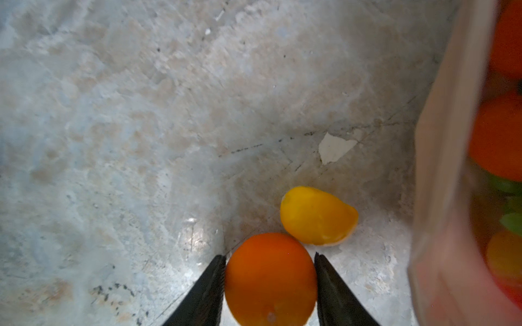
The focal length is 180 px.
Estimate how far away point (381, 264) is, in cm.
11.4
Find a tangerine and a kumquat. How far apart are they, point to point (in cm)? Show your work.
Tangerine: at (270, 279), depth ≈ 7.7 cm
Kumquat: at (317, 216), depth ≈ 8.3 cm
Difference across the image ≈ 3.2 cm
Depth difference = 8.3 - 7.7 = 0.6 cm
Straight-line distance = √(difference across the image² + depth difference²) = √(3.2² + 0.6²) = 3.3 cm
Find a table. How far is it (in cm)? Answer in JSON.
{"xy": [141, 127], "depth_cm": 8.6}
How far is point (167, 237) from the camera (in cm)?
9.6
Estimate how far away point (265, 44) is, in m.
0.085
